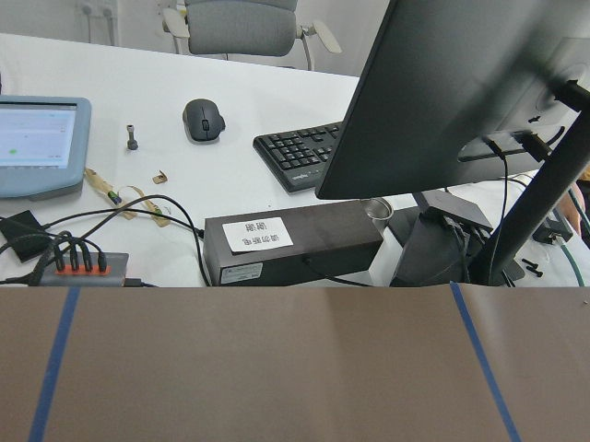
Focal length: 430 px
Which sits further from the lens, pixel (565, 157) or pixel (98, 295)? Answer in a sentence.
Pixel (565, 157) is farther.

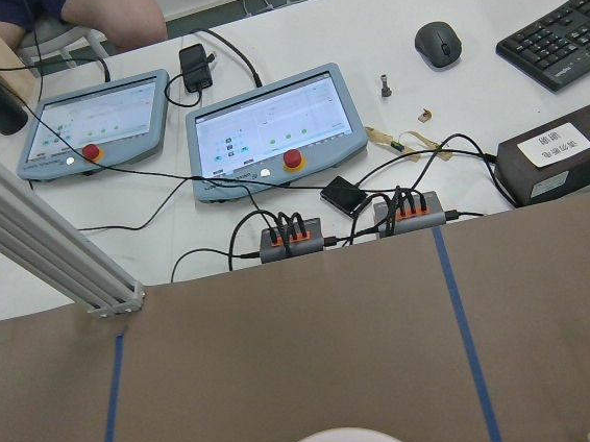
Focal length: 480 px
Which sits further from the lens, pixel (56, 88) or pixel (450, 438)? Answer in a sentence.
Pixel (56, 88) is farther.

